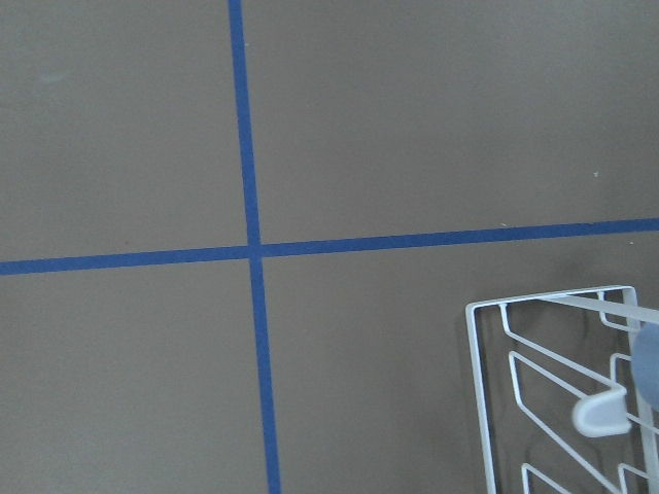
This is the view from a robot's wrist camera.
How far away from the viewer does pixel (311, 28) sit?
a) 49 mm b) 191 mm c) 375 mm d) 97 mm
c
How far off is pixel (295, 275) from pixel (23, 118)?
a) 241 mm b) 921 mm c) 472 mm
a
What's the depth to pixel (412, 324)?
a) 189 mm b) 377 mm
b
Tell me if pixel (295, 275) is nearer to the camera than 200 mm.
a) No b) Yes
a
